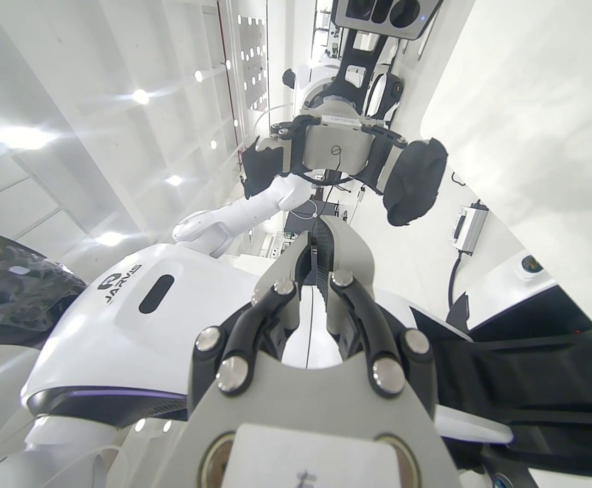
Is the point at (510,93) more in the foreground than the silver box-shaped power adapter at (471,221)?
Yes
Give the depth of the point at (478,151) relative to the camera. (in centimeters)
About 37.1 cm
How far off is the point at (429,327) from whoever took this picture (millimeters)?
About 548 mm
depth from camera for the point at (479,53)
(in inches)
About 15.9 in
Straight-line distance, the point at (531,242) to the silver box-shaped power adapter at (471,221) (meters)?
About 1.028 m
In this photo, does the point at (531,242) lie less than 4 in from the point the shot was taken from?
No
